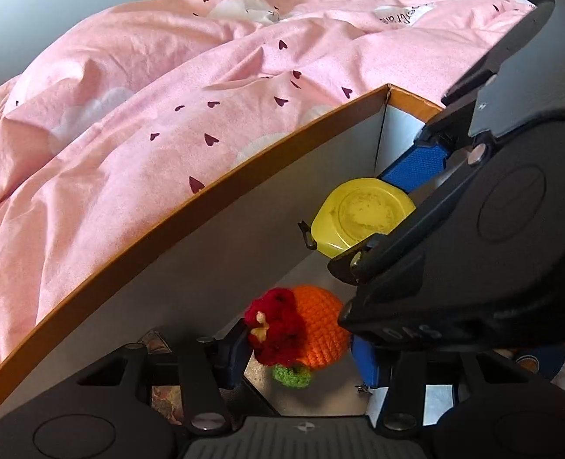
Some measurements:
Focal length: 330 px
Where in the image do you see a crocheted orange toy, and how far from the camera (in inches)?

(322, 333), 5 inches

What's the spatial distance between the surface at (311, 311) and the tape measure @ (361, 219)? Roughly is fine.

Approx. 2 inches

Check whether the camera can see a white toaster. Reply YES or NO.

NO

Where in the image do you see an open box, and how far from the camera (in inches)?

(173, 223), 5 inches

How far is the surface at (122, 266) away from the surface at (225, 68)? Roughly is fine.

Approx. 12 inches

